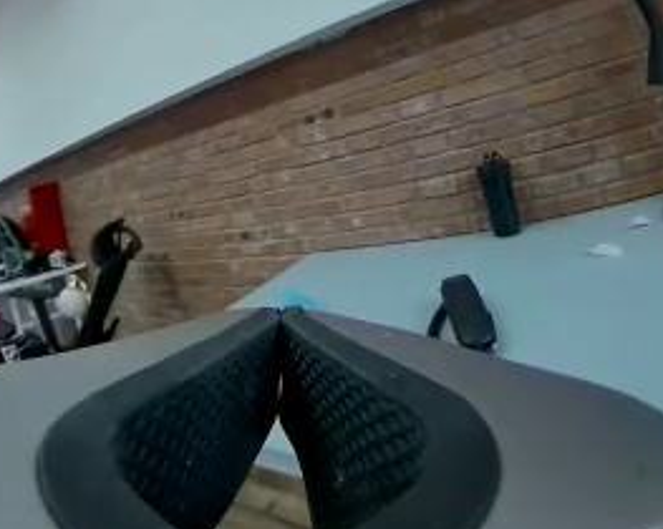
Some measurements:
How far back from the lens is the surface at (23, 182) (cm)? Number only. 228.6
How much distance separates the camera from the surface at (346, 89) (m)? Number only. 1.078
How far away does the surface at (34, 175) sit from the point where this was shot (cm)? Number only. 216.6
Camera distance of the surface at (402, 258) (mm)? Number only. 1052
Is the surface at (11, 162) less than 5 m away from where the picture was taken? yes
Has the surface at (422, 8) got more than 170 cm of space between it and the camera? no
